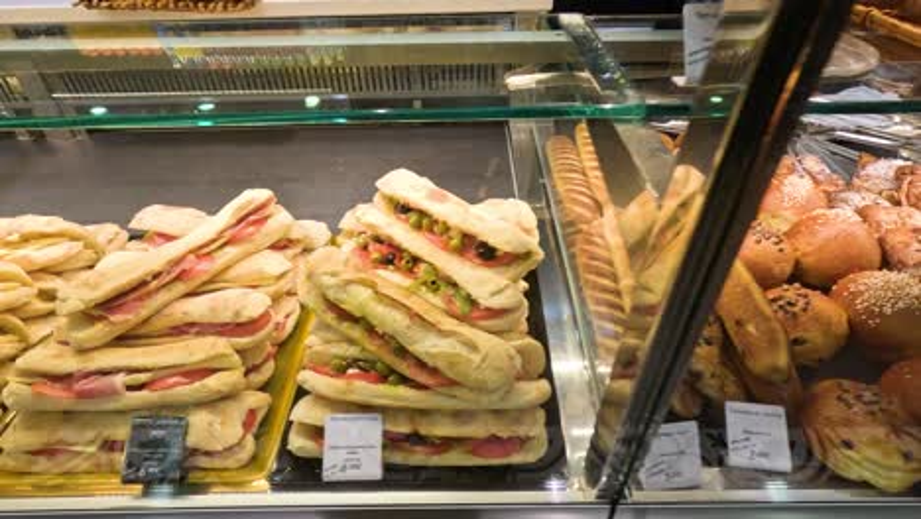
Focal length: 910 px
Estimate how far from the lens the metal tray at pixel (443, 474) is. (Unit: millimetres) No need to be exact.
807 millimetres
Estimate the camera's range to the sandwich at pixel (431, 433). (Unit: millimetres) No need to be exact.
803 millimetres
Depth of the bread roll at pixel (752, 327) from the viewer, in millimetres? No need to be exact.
819 millimetres
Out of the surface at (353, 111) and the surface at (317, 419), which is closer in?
the surface at (353, 111)
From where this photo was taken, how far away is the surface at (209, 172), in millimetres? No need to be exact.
1091 millimetres
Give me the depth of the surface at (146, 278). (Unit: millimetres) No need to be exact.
810 millimetres
